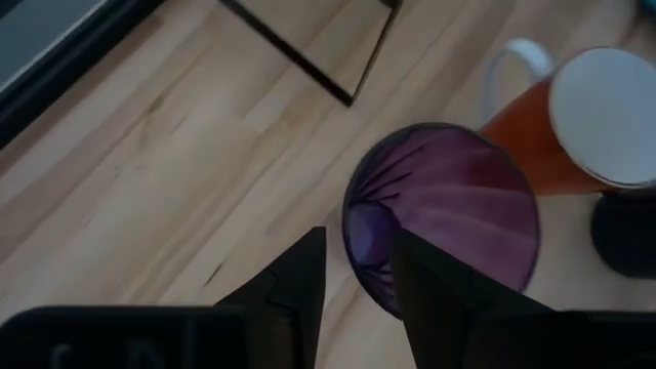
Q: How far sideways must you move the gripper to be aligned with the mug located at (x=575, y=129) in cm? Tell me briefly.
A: For the mug located at (x=575, y=129): 14.3 cm right.
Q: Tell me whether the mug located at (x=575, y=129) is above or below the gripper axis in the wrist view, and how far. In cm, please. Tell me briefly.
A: About 1.9 cm up.
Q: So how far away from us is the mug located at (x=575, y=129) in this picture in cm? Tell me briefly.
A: Roughly 20.5 cm from the viewpoint.
